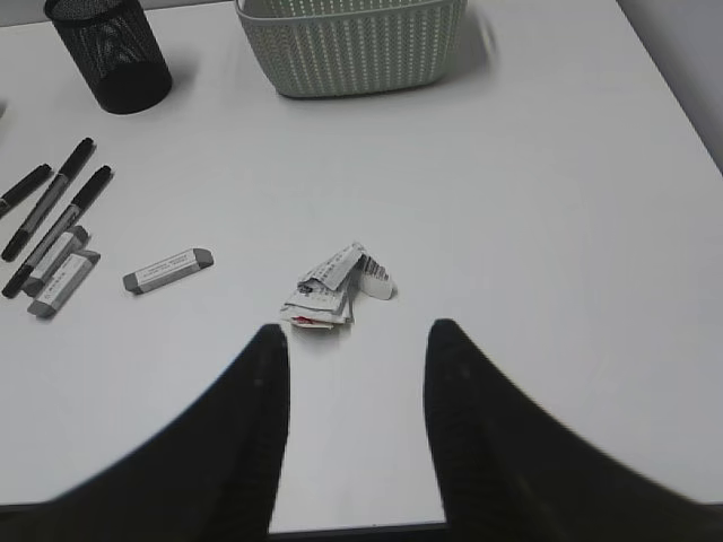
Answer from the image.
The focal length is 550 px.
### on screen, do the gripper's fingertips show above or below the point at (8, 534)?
above

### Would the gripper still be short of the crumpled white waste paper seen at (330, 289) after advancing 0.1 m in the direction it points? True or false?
true

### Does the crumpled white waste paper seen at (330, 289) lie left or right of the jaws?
left

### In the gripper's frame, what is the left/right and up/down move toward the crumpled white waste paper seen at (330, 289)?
0.014 m to the left and 0.097 m down

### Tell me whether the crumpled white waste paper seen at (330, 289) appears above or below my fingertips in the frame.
above

